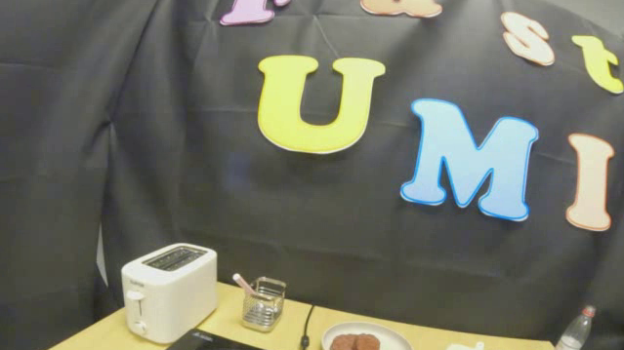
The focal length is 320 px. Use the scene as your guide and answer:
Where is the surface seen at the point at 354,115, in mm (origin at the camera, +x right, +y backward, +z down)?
(120, -867, -195)

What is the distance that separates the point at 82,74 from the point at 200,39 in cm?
43.8

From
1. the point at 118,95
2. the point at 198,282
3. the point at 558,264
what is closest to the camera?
the point at 198,282

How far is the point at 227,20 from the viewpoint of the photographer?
0.941 meters

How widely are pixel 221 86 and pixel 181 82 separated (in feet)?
0.525

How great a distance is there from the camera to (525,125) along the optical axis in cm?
77.9

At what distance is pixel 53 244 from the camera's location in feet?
2.418

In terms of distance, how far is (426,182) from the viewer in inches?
32.83

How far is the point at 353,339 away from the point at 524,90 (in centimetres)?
97.0

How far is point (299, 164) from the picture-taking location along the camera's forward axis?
89.5 centimetres

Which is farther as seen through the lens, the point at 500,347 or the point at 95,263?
the point at 95,263

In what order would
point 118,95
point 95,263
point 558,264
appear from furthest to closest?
point 118,95 > point 95,263 > point 558,264

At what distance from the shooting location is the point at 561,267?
743mm

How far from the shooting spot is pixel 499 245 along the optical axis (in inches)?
31.12

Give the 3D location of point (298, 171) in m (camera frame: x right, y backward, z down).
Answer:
(-0.039, -0.895, -0.014)

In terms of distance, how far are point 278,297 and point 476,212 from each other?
0.614 m

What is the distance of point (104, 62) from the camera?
90.2cm

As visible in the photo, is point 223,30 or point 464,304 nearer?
point 464,304

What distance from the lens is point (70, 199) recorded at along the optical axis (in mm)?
815

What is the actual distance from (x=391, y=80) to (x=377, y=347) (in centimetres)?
81.1

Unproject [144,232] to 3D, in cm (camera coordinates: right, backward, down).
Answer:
(-59.0, -96.5, 20.3)

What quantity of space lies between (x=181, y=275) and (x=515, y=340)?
100.2 centimetres
